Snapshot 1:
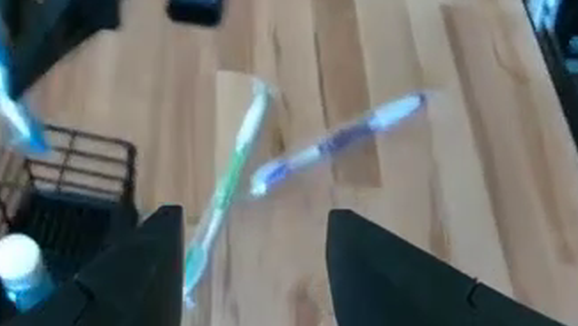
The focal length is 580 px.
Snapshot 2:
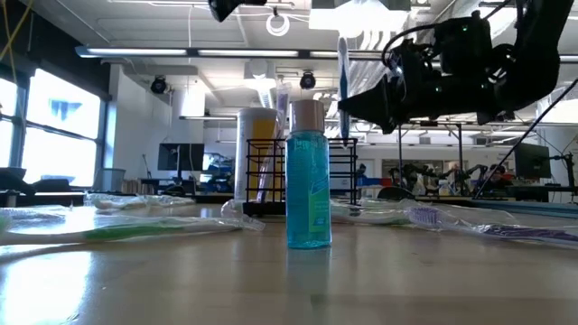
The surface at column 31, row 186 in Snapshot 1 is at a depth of 38.1 centimeters.
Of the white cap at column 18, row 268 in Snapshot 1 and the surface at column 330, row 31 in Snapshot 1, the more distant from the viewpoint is the surface at column 330, row 31 in Snapshot 1.
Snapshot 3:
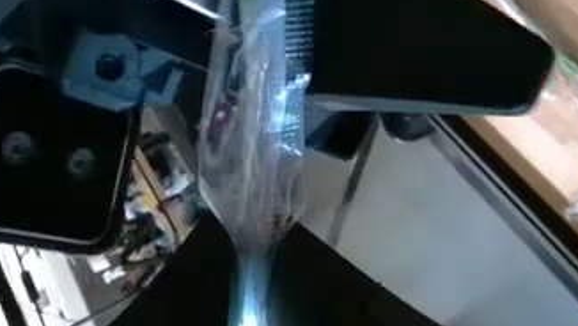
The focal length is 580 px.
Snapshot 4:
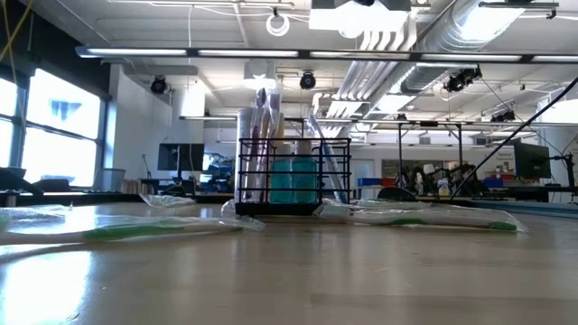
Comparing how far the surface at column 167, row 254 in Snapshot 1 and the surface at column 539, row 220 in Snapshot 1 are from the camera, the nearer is the surface at column 167, row 254 in Snapshot 1.
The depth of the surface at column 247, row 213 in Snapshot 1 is 42.3 centimeters.
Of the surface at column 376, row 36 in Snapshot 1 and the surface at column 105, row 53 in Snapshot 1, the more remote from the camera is the surface at column 376, row 36 in Snapshot 1.
